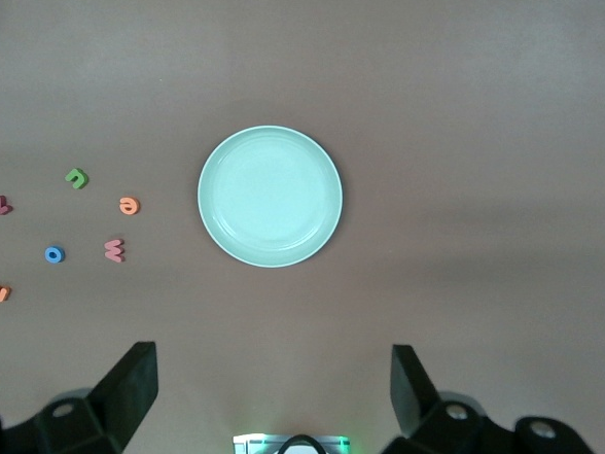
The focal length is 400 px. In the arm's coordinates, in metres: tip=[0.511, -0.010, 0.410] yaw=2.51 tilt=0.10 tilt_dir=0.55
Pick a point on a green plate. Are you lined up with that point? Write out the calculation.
Green plate: pixel (270, 197)
Where the gripper would land: (304, 191)
Error right in the image ~ -0.048 m
Error up in the image ~ -0.008 m
Image right, in the arm's axes = (cos(yaw), sin(yaw)) = (cos(2.51), sin(2.51)) = (-0.807, 0.590)
Image up, in the arm's axes = (-sin(yaw), cos(yaw)) = (-0.590, -0.807)
Move = error right * image right + error up * image up = -0.048 * (-0.807, 0.590) + (-0.008) * (-0.590, -0.807) = (0.043, -0.022) m
Goal = tip + move = (0.511, -0.010) + (0.043, -0.022) = (0.554, -0.032) m
Distance to move = sqrt(0.043**2 + (-0.022)**2) = 0.048 m
Lined up (within 0.02 m)? 0.048 >= 0.02, so no
